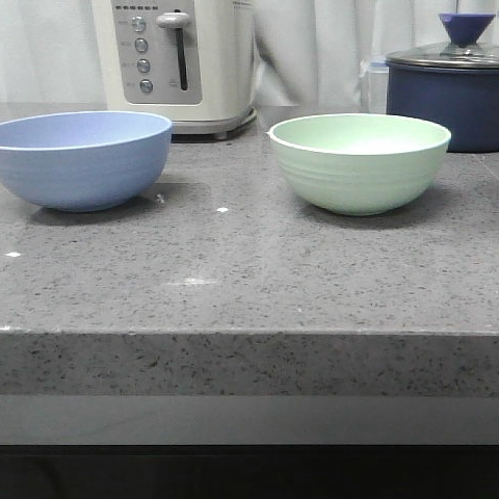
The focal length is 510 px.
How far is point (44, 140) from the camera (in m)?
0.43
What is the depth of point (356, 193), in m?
0.34
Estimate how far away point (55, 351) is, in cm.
24.7
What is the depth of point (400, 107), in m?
0.56
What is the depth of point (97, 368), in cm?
25.1
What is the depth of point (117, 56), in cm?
54.3
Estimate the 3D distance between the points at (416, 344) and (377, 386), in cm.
3.0
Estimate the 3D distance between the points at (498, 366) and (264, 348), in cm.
11.4
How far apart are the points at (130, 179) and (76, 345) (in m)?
0.15
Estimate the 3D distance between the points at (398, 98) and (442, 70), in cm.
6.1
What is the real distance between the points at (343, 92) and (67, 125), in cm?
47.7
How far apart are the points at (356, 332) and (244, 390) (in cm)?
6.4
